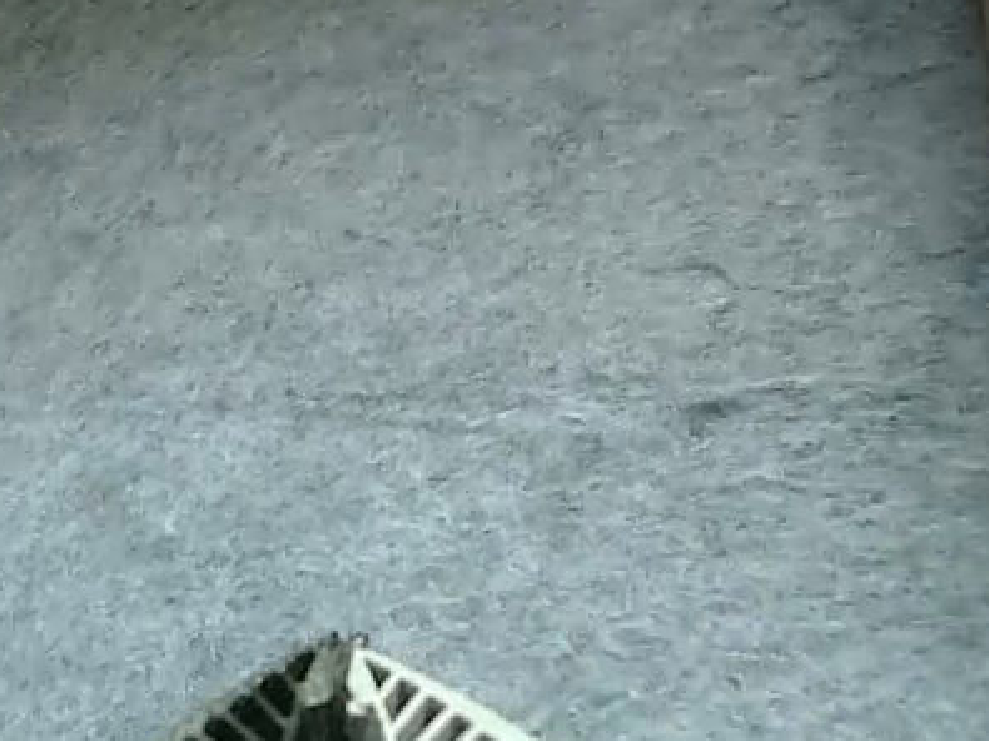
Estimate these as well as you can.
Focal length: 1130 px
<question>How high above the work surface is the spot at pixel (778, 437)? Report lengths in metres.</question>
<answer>It's 0.000 meters up.</answer>
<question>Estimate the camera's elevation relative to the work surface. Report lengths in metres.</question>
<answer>It's 0.179 meters up.</answer>
